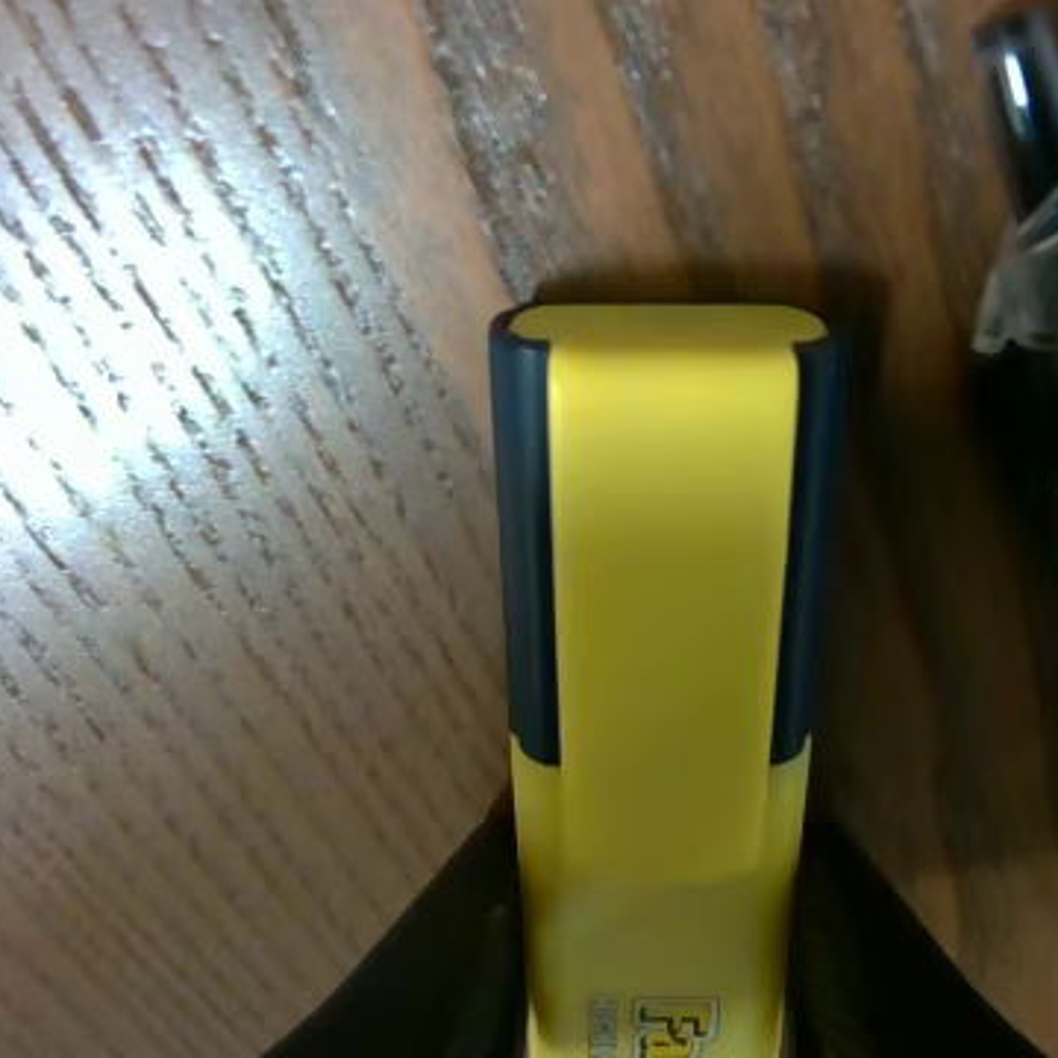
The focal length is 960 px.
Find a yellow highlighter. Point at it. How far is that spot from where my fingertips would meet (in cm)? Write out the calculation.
Where the fingertips would meet: at (637, 868), depth ≈ 9.5 cm
Yellow highlighter: at (662, 401), depth ≈ 6.2 cm
Forward = object depth − fingertip depth = 6.2 − 9.5 = -3.3 cm
Right of the fingertips ≈ 0.2 cm
Down from the fingertips ≈ -4.2 cm
Distance = √(forward² + right² + down²) = √((-3.3)² + 0.2² + (-4.2)²) = 5.3 cm
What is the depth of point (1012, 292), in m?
0.065
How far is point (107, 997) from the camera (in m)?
0.104
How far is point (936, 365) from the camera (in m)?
0.073
